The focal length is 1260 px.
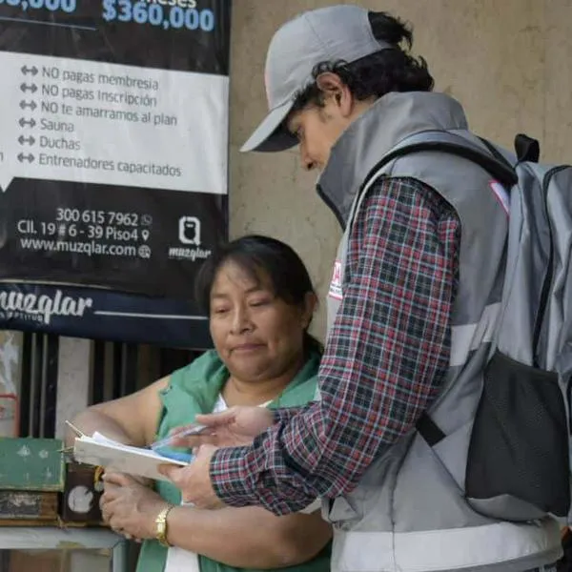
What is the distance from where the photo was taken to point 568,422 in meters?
1.91

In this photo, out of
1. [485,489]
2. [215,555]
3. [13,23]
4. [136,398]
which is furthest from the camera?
[13,23]

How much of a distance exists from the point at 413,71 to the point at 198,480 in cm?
81

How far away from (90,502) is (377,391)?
1509 mm

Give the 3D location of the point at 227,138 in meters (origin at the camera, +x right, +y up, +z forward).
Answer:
(-0.19, 0.49, 4.16)

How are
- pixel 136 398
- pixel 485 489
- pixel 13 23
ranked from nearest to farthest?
pixel 485 489 < pixel 136 398 < pixel 13 23

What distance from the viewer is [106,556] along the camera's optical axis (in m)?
3.30

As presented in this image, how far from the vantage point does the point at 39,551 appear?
328 cm

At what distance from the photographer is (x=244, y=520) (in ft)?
8.87

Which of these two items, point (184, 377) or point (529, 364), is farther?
point (184, 377)

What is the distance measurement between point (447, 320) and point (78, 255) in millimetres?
2306

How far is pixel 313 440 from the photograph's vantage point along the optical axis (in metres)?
1.93

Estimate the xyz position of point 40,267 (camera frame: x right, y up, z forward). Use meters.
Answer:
(-0.78, 0.06, 3.99)

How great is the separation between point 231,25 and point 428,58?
0.79 meters

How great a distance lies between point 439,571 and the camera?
1.94 m

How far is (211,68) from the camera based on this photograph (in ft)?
13.7

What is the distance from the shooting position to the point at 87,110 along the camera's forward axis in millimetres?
4062

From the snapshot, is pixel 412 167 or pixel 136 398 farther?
pixel 136 398

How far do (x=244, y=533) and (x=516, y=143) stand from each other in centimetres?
102

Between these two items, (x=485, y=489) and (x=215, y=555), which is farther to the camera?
(x=215, y=555)

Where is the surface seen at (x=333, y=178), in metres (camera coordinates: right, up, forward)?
(0.08, 0.18, 2.13)

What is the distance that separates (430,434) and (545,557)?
11.2 inches

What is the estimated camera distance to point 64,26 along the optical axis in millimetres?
4051
